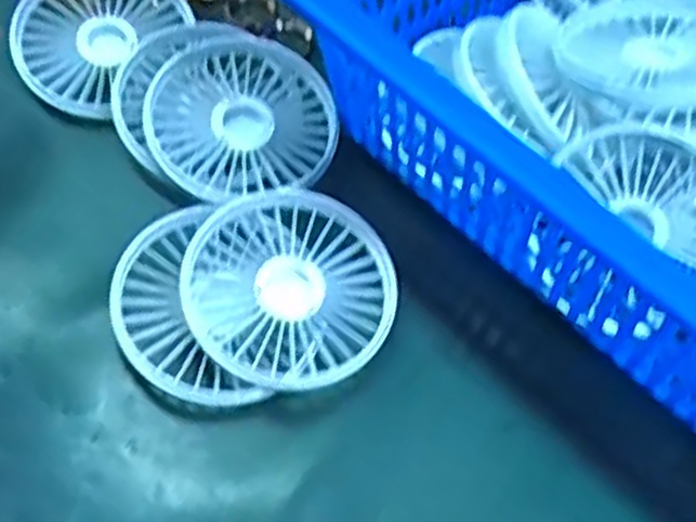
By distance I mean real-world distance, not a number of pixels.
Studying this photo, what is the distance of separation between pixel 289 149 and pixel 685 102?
180 millimetres

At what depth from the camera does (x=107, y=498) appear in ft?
1.070

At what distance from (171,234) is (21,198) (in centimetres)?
8.3

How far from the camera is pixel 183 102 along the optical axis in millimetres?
406

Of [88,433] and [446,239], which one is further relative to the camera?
[446,239]

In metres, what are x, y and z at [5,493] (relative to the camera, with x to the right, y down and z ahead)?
(-0.132, 0.090, 0.329)

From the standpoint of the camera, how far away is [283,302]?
352mm

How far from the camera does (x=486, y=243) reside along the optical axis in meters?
0.374

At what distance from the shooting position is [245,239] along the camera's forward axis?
0.373m

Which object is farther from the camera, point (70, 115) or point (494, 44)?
point (70, 115)

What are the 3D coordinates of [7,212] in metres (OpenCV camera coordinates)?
(-0.158, -0.022, 0.393)

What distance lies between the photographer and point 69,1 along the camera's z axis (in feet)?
1.463

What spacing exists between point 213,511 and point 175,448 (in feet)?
0.105

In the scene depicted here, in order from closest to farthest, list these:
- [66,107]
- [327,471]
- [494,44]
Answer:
1. [327,471]
2. [494,44]
3. [66,107]

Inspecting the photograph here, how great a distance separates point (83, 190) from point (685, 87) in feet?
0.909

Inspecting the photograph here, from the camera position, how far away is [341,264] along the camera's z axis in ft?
1.205

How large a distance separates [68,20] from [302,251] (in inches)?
7.52

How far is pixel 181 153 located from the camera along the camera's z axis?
15.40 inches

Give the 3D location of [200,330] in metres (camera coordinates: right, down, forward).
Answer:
(-0.060, 0.028, 0.342)

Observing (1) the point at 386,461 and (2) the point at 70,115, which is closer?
(1) the point at 386,461

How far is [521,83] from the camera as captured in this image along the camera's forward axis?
367mm

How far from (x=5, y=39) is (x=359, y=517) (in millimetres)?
288

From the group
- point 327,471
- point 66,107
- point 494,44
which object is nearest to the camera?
point 327,471
